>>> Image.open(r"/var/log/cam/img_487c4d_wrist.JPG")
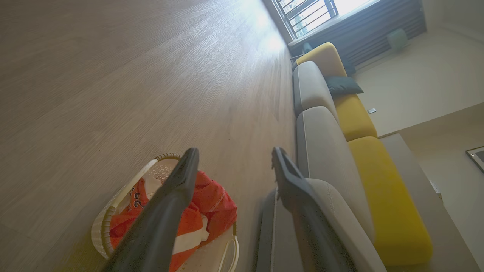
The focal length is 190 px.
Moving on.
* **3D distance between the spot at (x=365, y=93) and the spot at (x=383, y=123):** 2.5 feet
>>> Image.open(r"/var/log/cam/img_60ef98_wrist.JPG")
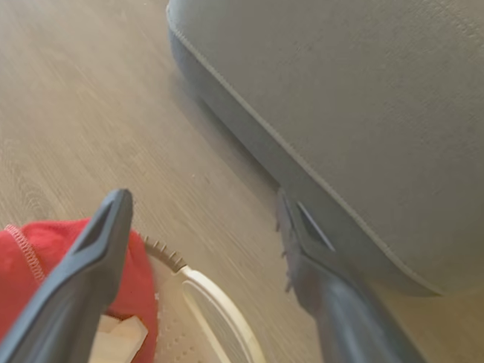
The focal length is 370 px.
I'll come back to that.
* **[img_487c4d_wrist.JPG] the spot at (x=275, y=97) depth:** 5.6 feet
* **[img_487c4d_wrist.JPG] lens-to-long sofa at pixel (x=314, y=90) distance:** 6.6 feet
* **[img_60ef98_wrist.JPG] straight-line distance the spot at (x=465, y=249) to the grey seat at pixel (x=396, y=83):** 0.6 feet
